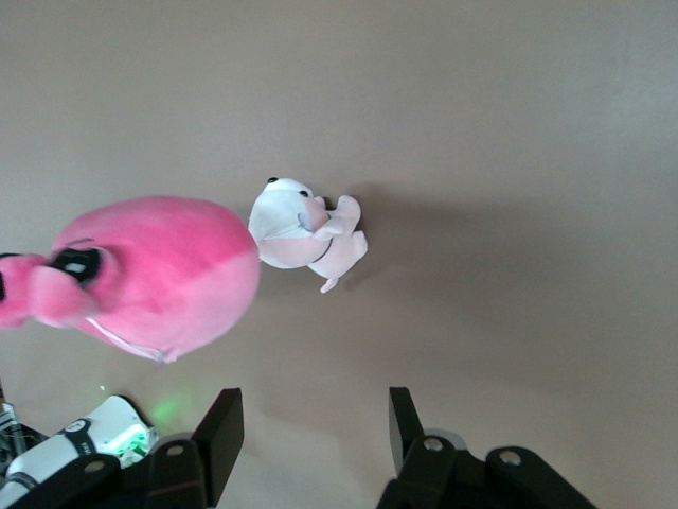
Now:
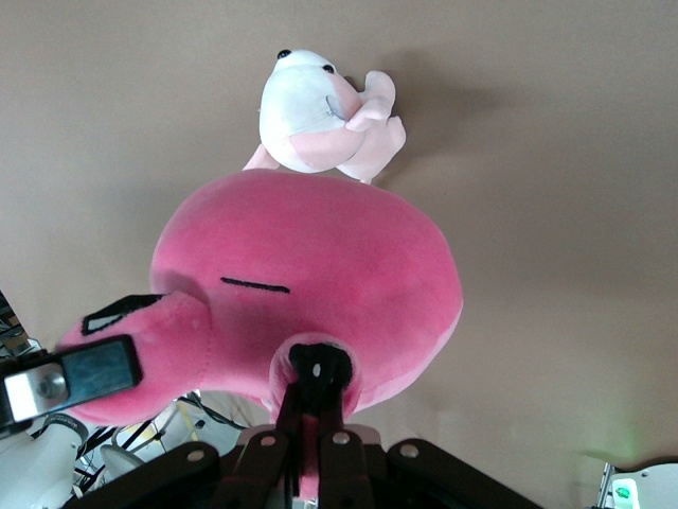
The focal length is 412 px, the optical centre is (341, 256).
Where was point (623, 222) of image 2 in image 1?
[539, 331]
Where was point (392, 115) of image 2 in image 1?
[356, 229]
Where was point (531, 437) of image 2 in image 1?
out of view
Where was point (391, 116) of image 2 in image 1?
[355, 230]
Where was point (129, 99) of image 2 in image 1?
[152, 196]
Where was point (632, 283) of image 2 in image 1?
[552, 386]
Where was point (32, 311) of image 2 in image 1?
[17, 376]
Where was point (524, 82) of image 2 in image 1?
[457, 214]
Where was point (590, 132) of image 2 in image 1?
[507, 256]
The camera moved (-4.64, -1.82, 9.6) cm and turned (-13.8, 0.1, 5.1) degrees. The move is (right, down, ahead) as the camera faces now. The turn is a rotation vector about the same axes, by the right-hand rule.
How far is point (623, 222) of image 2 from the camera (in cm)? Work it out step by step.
Match in image 1: (539, 331)
Lens distortion: small
Without the rotation = (539, 331) rotated by (13.8, -0.1, -5.1) degrees = (538, 213)
Shift in x = 538 - 623 = -85 px
Pixels from centre = 538 - 341 = 197 px
Depth = (focal length * move right - pixels from centre * move ahead) / shift = (412 * (-4.64) - 197 * 9.6) / (-85) = (-1911.68 - 1891.2) / (-85) = -3802.88 / (-85) = 44.7 cm
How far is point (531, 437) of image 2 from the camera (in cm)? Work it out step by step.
Match in image 1: out of view, so can't triangulate
Depth ≈ 63.7 cm
